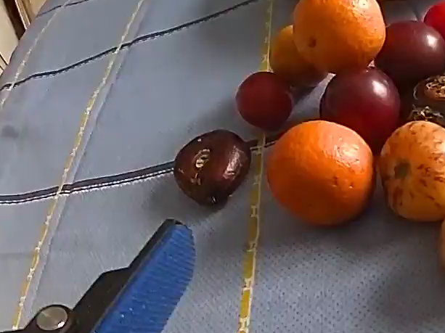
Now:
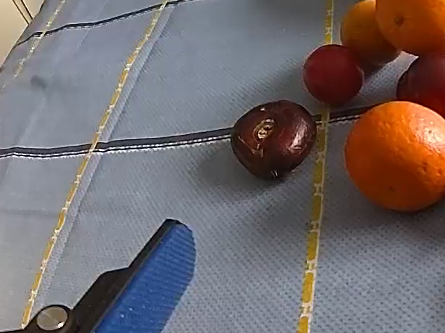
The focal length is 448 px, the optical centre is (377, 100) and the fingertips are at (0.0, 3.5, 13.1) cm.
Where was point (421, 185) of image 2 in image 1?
[336, 199]
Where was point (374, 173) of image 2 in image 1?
[291, 192]
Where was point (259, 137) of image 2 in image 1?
[197, 167]
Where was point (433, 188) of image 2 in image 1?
[349, 201]
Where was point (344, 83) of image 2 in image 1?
[274, 108]
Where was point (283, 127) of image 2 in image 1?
[218, 155]
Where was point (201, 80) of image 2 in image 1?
[152, 118]
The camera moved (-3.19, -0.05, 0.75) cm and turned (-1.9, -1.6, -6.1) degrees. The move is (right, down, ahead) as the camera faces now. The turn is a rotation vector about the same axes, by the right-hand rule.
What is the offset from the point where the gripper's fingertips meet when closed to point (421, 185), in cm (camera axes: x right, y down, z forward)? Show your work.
Match in image 1: (336, 199)
Lens distortion: small
With the camera's turn undone = (336, 199) rotated by (1.9, 1.6, 6.1) degrees = (339, 179)
Disparity in x = 339 - 421 = -82 px
Pixels from centre = 339 - 377 = -38 px
Depth = (focal length · move right - pixels from centre · move ahead) / disparity = (448 · (-3.19) - (-38) · 0.75) / (-82) = (-1429.12 - (-28.5)) / (-82) = -1400.62 / (-82) = 17.1 cm
Right of the camera = (x - centre x) · depth / focal length = (421 - 377) · 17.1 / 448 = 1.7 cm
Down from the camera = (y - centre y) · depth / focal length = (185 - 100) · 17.1 / 448 = 3.2 cm
Offset = (right, down, depth) - fingertips = (1.7, 3.2, 17.1) - (0.0, 3.5, 13.1) = (1.7, -0.3, 4.0) cm
Between the fingers? no
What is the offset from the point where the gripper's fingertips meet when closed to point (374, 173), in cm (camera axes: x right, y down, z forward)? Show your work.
Match in image 1: (291, 192)
Lens distortion: small
With the camera's turn undone = (291, 192) rotated by (1.9, 1.6, 6.1) degrees = (296, 167)
Disparity in x = 296 - 374 = -78 px
Pixels from centre = 296 - 377 = -81 px
Depth = (focal length · move right - pixels from centre · move ahead) / disparity = (448 · (-3.19) - (-81) · 0.75) / (-78) = (-1429.12 - (-60.75)) / (-78) = -1368.37 / (-78) = 17.5 cm
Right of the camera = (x - centre x) · depth / focal length = (374 - 377) · 17.5 / 448 = -0.1 cm
Down from the camera = (y - centre y) · depth / focal length = (173 - 100) · 17.5 / 448 = 2.9 cm
Offset = (right, down, depth) - fingertips = (-0.1, 2.9, 17.5) - (0.0, 3.5, 13.1) = (-0.1, -0.6, 4.4) cm
Between the fingers? no
